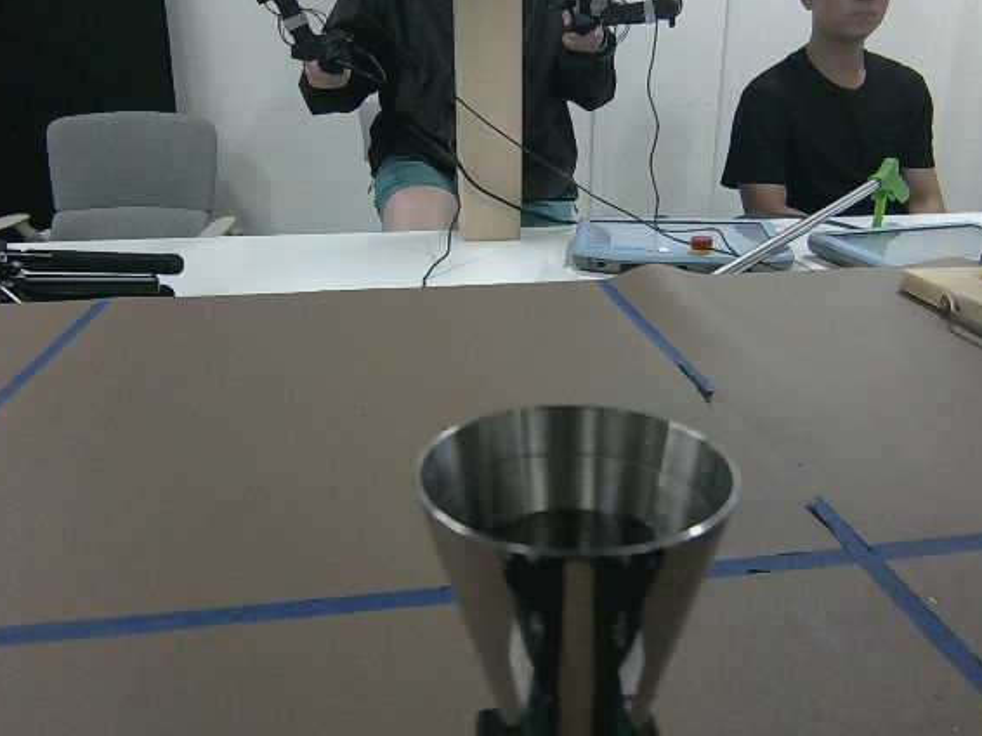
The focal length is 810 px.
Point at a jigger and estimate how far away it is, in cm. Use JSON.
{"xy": [578, 518], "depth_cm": 18.2}
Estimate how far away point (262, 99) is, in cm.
234.3
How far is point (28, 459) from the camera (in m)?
0.396
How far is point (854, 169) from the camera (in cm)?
176.8
